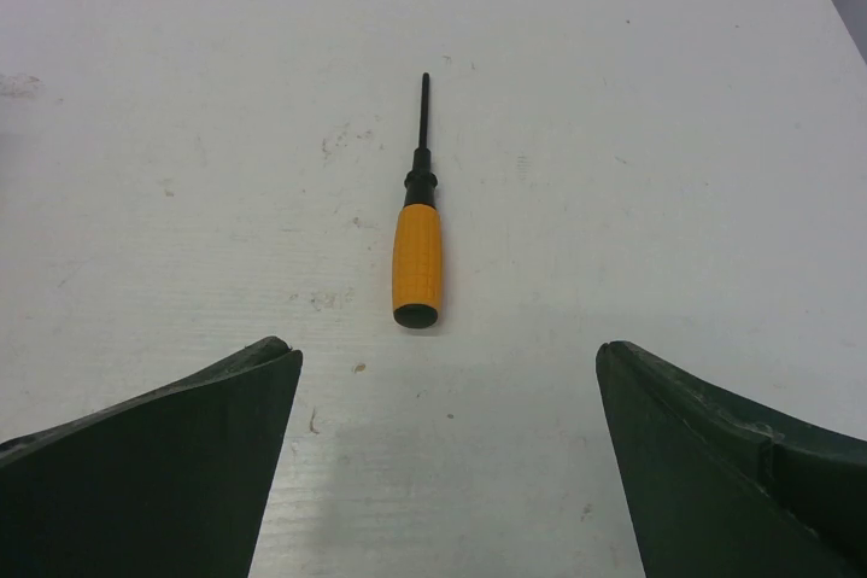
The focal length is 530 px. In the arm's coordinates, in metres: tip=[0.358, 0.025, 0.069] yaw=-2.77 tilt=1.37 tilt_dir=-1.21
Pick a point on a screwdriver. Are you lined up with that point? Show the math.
Screwdriver: pixel (417, 246)
Where the gripper would land if lowered straight down: (437, 416)
Offset right in the image ≈ -0.010 m
Offset up in the image ≈ 0.067 m
Image right, in the arm's axes = (cos(yaw), sin(yaw)) = (cos(-2.77), sin(-2.77)) = (-0.932, -0.363)
Image up, in the arm's axes = (-sin(yaw), cos(yaw)) = (0.363, -0.932)
Move = offset right * image right + offset up * image up = -0.010 * (-0.932, -0.363) + 0.067 * (0.363, -0.932) = (0.034, -0.059) m
Target = tip + move = (0.358, 0.025) + (0.034, -0.059) = (0.392, -0.034) m
Distance to move = sqrt(0.034^2 + (-0.059)^2) = 0.068 m
Lined up (within 0.02 m)? 0.068 >= 0.02, so no
